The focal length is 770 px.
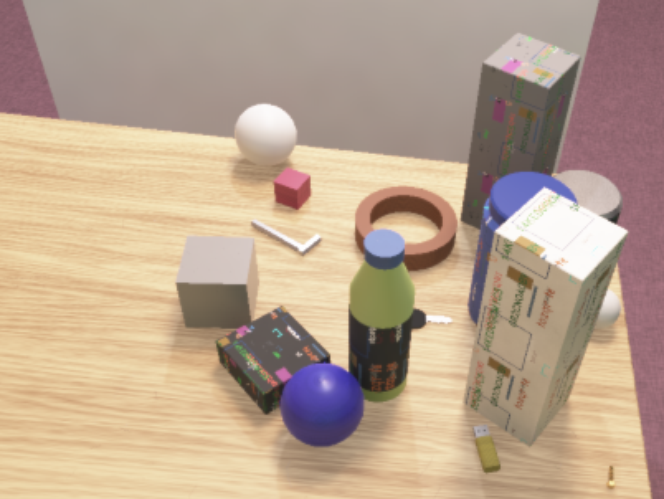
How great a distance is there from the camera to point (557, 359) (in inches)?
21.38

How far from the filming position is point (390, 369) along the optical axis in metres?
0.634

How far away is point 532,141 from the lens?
28.10 inches

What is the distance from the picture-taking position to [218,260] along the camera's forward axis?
0.708 m

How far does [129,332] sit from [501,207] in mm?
350

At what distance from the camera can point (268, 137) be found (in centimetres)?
85.5

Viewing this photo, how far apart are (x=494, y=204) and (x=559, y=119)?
0.546 ft

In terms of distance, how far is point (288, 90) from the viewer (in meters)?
1.301

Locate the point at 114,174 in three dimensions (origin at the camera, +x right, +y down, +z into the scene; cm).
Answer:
(-23.0, -8.0, 89.0)

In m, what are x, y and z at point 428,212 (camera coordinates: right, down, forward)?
(0.104, -0.040, 0.830)

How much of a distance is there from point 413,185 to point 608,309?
0.278 metres

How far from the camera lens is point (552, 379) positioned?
1.845 ft

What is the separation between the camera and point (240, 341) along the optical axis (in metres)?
0.677

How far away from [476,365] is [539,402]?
0.060 meters

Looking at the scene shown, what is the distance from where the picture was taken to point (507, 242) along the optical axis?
20.36 inches

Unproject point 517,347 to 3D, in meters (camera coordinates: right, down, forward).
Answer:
(0.140, 0.074, 0.568)

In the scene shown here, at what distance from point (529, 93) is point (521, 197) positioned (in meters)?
0.111
